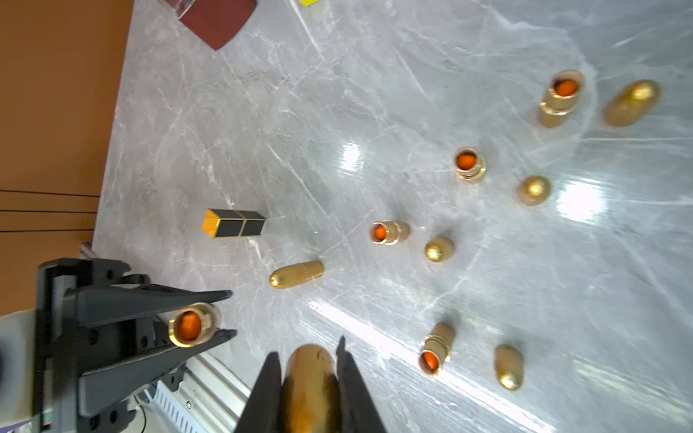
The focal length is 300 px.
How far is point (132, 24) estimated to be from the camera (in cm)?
53.0

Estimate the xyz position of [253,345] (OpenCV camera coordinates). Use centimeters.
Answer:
(-11.8, 14.9, 36.5)

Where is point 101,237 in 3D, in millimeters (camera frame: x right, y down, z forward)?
(-506, 41, 555)

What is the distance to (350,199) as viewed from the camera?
12.23 inches

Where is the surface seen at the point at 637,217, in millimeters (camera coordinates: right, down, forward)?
(189, 0, 221)

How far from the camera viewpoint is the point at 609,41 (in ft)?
0.744

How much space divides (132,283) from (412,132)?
0.857 feet

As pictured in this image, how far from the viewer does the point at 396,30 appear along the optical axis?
0.962 ft

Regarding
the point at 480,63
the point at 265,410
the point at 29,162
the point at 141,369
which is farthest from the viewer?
the point at 29,162

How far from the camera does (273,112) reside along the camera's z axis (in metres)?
0.358

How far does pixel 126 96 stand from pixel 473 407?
703 millimetres

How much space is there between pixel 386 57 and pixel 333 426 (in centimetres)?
29.9

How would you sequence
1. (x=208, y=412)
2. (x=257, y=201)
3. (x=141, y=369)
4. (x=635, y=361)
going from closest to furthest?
(x=141, y=369) → (x=635, y=361) → (x=257, y=201) → (x=208, y=412)

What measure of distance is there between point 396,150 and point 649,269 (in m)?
0.187

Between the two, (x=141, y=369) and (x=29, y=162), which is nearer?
(x=141, y=369)

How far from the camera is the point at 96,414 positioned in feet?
0.472

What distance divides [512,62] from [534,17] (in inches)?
1.32

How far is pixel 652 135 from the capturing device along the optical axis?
218 millimetres

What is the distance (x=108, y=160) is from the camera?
21.71 inches

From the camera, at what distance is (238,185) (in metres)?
0.382

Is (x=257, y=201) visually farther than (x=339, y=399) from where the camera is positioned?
Yes

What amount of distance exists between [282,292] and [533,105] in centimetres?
29.2

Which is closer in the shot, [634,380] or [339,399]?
[339,399]
